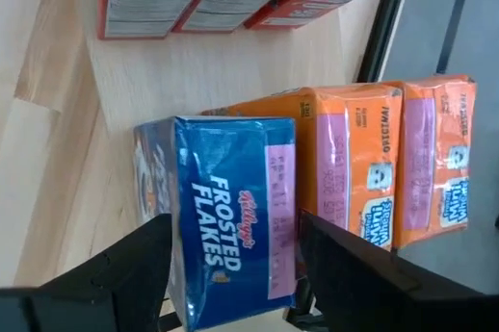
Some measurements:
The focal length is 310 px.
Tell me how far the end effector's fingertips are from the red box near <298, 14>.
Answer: Around 6.1 inches.
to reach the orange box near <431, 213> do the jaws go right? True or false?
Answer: True.
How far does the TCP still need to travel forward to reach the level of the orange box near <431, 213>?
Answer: Around 0.5 inches.
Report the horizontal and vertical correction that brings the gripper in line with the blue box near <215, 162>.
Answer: Left 0.3 inches, then up 1.0 inches.
